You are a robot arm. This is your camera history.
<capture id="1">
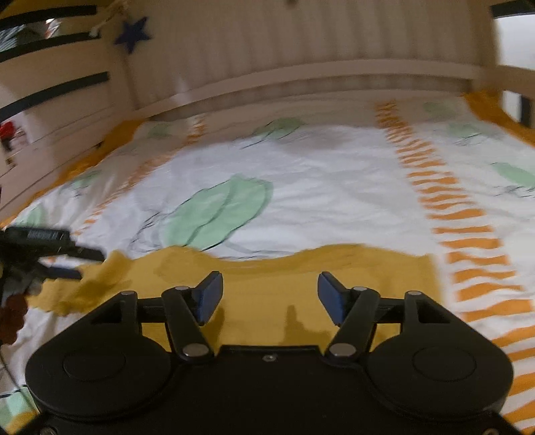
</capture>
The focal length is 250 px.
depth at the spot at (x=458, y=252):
22.9 cm
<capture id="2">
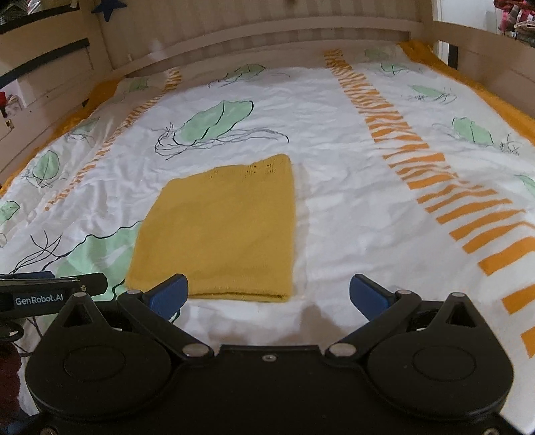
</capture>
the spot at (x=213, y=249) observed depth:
26.7 cm
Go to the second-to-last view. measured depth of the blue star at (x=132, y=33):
89.5 cm
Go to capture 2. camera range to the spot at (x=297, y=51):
98.8 cm
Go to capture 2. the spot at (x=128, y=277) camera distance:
25.8 cm
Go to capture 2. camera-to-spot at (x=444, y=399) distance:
3.2 cm
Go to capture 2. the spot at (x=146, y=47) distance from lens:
103.0 cm
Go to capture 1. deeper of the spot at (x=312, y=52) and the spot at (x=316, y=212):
the spot at (x=312, y=52)
